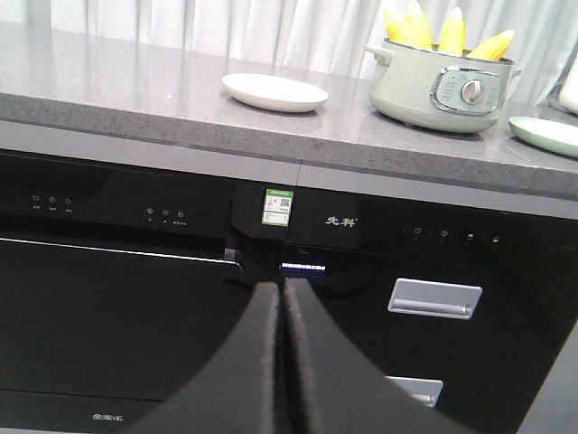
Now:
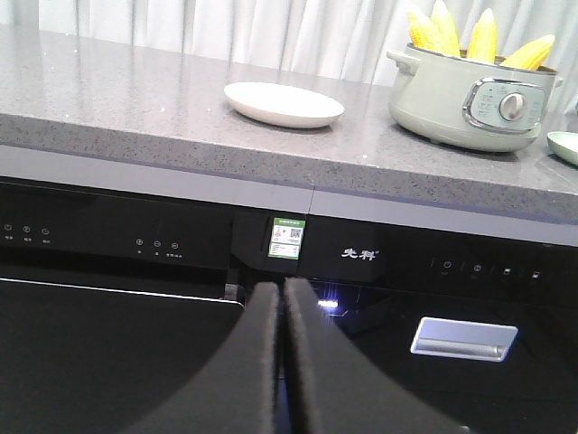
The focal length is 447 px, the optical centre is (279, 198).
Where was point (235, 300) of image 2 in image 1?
[233, 261]
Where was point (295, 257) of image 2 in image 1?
[285, 224]
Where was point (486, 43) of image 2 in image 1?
[454, 38]
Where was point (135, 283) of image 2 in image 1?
[145, 248]
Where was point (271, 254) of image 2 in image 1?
[264, 222]
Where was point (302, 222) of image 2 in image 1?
[291, 193]
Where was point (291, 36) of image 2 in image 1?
[283, 34]
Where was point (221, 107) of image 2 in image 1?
[220, 95]
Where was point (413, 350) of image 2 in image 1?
[390, 308]
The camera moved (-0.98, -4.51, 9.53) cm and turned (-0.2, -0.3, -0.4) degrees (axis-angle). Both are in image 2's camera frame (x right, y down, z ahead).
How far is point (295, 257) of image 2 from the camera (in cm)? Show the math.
Same point in image 1: (285, 224)
Lens distortion: small
With the camera's turn undone = (285, 224) rotated by (0.2, 0.3, 0.4) degrees = (287, 222)
Shift in y = 222 - 257 = -35 px
Pixels from centre = 222 - 198 = 24 px
Depth = (focal length * move down - pixels from centre * move ahead) / shift = (447 * (-4.51) - 24 * 9.53) / (-35) = (-2015.97 - 228.72) / (-35) = -2244.69 / (-35) = 64.1 cm
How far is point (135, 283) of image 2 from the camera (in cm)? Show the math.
Same point in image 1: (145, 248)
Lens distortion: small
With the camera's turn undone = (145, 248) rotated by (0.2, 0.3, 0.4) degrees = (147, 245)
Shift in y = 245 - 283 = -38 px
Pixels from centre = 245 - 198 = 47 px
Depth = (focal length * move down - pixels from centre * move ahead) / shift = (447 * (-4.51) - 47 * 9.53) / (-38) = (-2015.97 - 447.91) / (-38) = -2463.88 / (-38) = 64.8 cm
